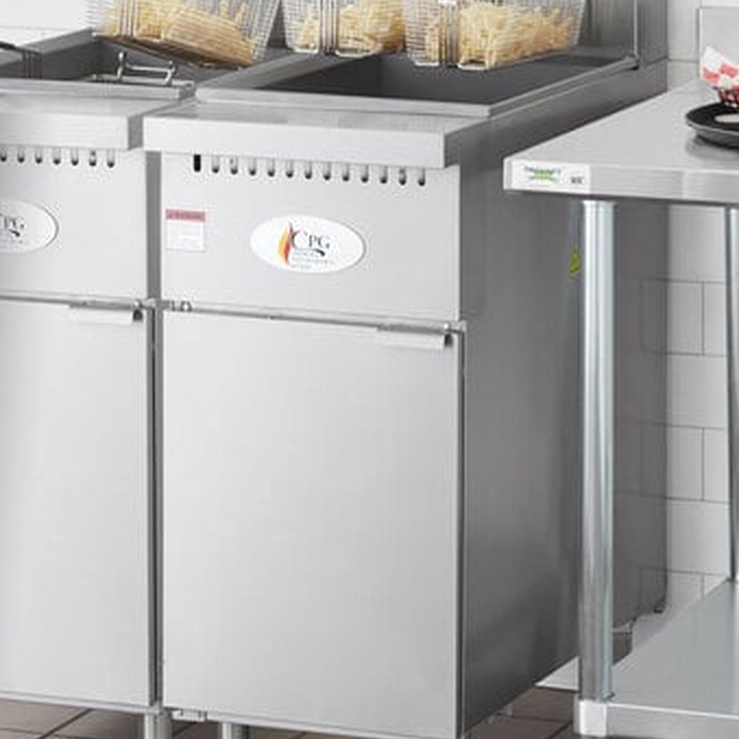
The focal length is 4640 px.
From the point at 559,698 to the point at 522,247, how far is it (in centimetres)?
115

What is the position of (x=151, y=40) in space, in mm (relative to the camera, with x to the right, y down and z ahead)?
(-317, -479, 6752)

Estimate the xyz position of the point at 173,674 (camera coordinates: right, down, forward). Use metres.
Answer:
(-0.27, 0.42, 6.39)

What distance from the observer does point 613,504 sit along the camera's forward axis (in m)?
6.64

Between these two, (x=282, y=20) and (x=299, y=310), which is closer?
(x=299, y=310)

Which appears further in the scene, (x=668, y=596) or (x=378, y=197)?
(x=668, y=596)

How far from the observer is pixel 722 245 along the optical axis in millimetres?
7007

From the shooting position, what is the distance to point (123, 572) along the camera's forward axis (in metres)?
6.37

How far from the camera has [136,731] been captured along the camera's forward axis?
7023 millimetres

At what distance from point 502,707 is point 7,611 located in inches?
27.7

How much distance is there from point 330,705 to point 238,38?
3.57 ft

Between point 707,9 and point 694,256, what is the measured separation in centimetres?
46

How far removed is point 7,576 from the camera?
646 centimetres

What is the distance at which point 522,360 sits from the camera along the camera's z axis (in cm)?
636

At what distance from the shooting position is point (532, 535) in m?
6.53

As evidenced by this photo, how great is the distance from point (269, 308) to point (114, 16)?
76 cm

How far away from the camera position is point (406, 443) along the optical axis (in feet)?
20.1

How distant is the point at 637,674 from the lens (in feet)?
20.7

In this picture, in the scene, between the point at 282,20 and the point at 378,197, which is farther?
the point at 282,20

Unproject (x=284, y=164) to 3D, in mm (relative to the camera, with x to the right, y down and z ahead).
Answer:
(-112, -270, 6123)

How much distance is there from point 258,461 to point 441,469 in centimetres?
28
